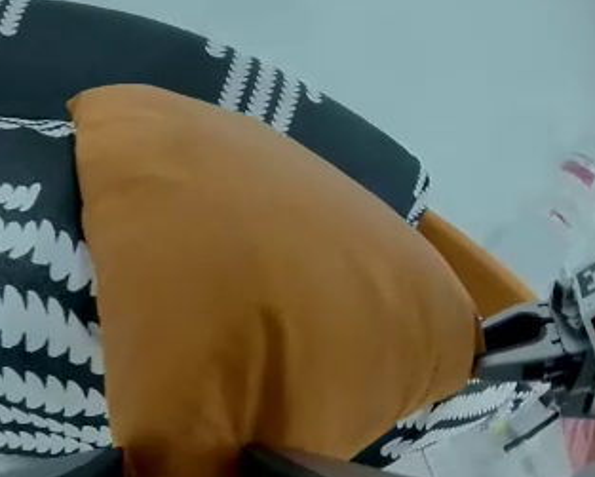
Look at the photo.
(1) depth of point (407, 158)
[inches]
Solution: 38.9 in
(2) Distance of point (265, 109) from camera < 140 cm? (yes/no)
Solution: Yes
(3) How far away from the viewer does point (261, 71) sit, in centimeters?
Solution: 68.6 cm
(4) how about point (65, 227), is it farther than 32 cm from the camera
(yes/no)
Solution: No
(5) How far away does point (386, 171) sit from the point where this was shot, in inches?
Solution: 36.9 in
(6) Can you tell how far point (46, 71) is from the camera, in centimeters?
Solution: 43.9 cm
